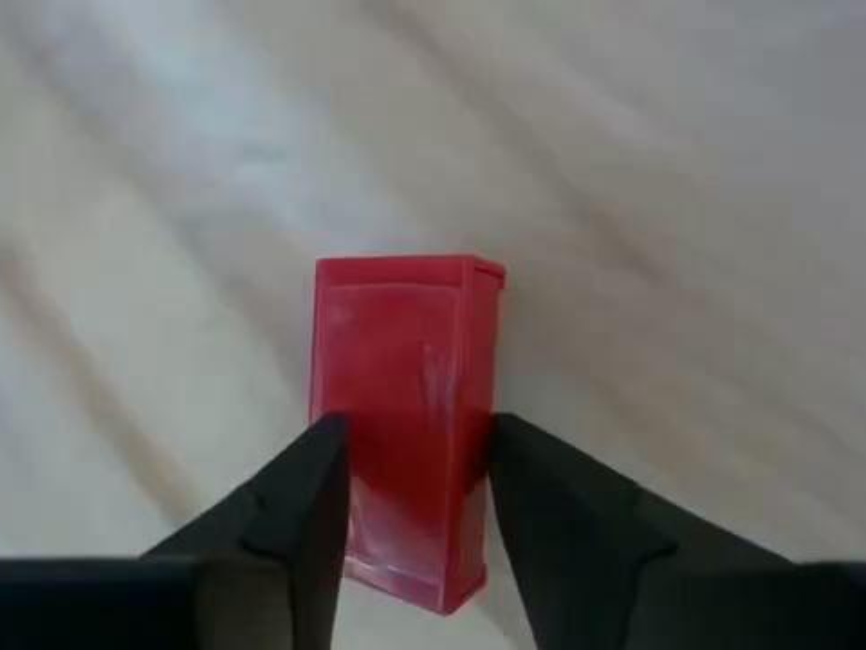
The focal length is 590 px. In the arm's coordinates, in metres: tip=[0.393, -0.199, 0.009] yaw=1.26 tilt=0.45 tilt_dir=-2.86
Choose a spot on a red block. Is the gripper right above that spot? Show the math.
Red block: pixel (405, 307)
Spot straight below the gripper: (417, 434)
Gap right in the image ≈ 0.000 m
Gap up in the image ≈ 0.023 m
Image right, in the arm's axes = (cos(yaw), sin(yaw)) = (cos(1.26), sin(1.26)) = (0.306, 0.952)
Image up, in the arm's axes = (-sin(yaw), cos(yaw)) = (-0.952, 0.306)
Move = gap right · image right + gap up · image up = 0.000 · (0.306, 0.952) + 0.023 · (-0.952, 0.306) = (-0.022, 0.007) m
New position = tip + move = (0.393, -0.199) + (-0.022, 0.007) = (0.371, -0.192) m
Distance to move = √((-0.022)² + 0.007²) = 0.023 m
Lined up (within 0.02 m)? 0.023 ≥ 0.02, so no
